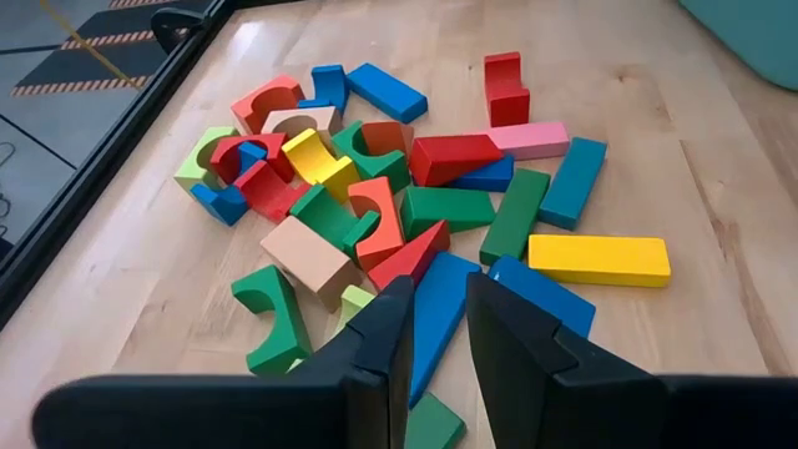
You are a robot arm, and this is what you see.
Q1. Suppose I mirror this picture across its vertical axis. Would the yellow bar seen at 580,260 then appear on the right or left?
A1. left

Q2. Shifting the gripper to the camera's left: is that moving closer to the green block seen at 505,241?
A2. no

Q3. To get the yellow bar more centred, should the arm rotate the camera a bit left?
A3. no

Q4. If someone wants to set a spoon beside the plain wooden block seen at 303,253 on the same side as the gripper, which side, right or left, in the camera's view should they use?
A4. right

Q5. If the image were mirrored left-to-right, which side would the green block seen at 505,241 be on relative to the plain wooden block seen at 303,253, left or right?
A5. left

